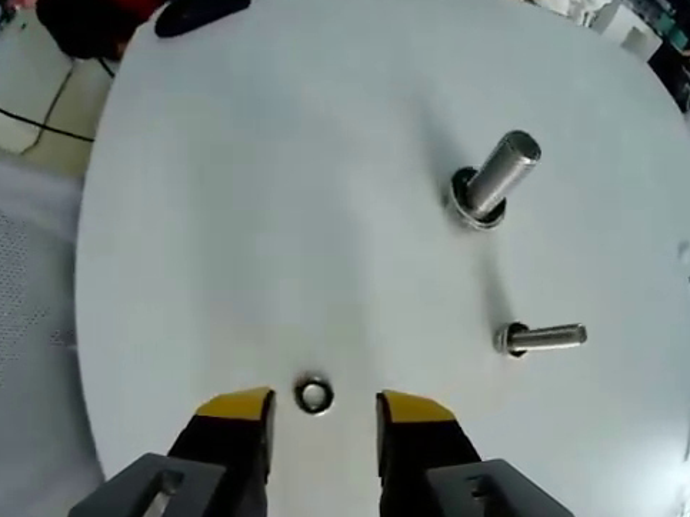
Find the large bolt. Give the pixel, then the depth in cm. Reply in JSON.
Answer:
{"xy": [495, 183], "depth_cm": 12.9}

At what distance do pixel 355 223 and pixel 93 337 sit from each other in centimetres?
17.8

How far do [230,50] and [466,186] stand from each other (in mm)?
227

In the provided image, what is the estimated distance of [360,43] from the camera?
0.706 feet

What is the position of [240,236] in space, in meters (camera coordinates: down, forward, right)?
(-0.012, 0.160, -0.057)

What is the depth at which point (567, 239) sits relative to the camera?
0.564ft

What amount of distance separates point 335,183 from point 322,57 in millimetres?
125

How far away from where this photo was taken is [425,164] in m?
0.180

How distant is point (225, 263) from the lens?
15.5 centimetres

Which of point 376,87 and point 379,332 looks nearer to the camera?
point 379,332

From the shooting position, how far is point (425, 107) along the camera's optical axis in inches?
7.66

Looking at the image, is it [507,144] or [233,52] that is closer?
[507,144]

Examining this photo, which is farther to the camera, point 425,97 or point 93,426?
point 425,97

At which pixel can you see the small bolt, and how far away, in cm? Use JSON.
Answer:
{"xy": [540, 336], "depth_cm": 11.7}

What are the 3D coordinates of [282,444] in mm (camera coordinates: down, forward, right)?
(95, 130, -30)

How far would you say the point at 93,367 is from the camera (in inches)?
5.16

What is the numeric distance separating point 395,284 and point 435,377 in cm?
5.4

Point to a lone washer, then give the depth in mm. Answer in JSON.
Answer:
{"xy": [315, 394], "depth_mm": 138}

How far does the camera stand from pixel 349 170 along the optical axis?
17.5 centimetres

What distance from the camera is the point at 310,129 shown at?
0.601ft
